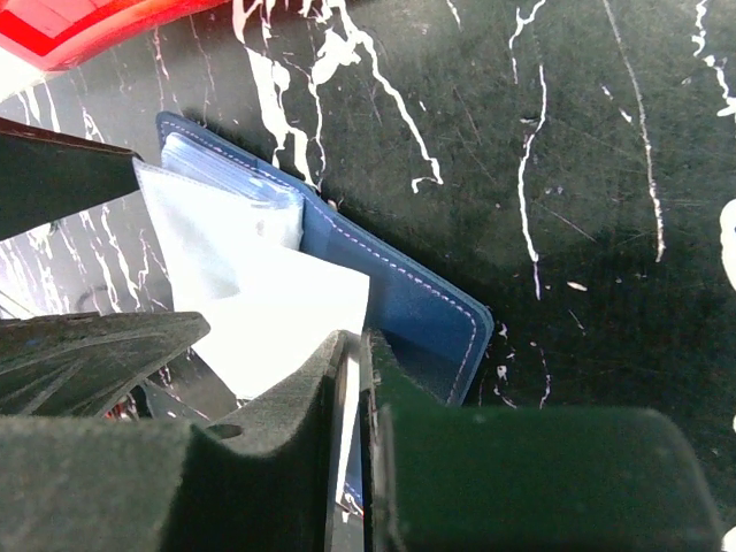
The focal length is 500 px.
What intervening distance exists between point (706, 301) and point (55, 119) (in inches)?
12.71

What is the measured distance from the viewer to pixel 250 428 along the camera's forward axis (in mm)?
75

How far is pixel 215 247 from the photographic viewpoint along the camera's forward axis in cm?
17.6

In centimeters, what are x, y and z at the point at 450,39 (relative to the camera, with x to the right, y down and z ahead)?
(1.9, -5.5, 11.6)

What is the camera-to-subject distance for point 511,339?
0.441 feet

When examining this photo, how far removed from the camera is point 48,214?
0.185 metres

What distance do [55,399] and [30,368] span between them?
0.058 feet

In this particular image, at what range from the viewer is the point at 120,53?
8.42 inches

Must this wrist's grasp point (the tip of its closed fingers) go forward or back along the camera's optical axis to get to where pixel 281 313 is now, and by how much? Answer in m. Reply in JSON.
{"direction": "forward", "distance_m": 0.023}

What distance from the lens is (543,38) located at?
102 mm

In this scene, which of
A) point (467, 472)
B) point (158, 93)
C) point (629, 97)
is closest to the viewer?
point (467, 472)

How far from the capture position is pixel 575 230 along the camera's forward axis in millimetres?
112

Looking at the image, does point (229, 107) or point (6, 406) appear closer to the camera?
point (6, 406)

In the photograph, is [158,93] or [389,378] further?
[158,93]

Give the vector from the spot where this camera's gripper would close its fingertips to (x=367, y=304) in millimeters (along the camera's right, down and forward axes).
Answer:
(5, -10, 6)

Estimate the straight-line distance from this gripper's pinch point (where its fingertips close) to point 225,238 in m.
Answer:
0.058

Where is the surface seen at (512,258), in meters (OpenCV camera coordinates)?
(0.037, -0.004, 0.126)

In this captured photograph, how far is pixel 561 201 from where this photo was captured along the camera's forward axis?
11.2cm

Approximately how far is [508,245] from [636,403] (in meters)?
0.048

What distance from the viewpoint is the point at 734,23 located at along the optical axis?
82 millimetres

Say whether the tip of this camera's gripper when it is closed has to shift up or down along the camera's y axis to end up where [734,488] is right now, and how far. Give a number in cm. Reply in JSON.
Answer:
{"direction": "down", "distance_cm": 2.9}

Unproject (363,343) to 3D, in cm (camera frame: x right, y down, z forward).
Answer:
(-0.1, 1.9, 14.2)

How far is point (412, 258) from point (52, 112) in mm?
254

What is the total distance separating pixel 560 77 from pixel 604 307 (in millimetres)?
52

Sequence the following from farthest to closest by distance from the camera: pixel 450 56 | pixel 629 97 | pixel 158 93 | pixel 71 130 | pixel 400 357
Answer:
pixel 71 130 > pixel 158 93 > pixel 400 357 > pixel 450 56 > pixel 629 97

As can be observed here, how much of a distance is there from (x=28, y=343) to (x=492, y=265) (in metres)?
0.117

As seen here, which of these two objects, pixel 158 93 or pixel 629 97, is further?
pixel 158 93
